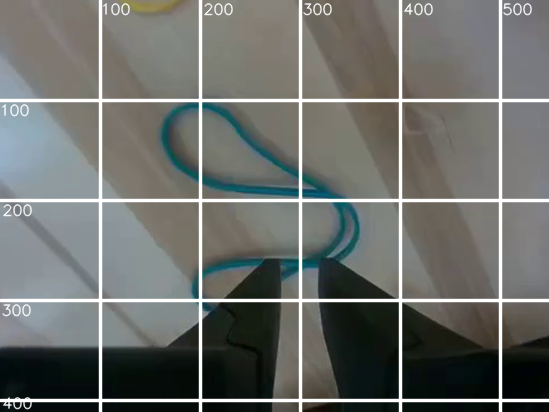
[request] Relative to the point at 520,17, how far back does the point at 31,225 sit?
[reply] 4.5 cm.
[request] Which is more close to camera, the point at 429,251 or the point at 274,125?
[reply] The point at 274,125.
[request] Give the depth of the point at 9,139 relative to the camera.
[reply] 13.8 cm.
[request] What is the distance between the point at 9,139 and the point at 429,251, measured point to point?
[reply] 17.1 cm.
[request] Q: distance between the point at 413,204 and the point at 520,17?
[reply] 6.7 cm.
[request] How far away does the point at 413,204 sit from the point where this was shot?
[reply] 14.3 cm.
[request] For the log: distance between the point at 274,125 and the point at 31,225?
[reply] 11.4 cm.
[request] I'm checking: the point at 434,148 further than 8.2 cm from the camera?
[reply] Yep.
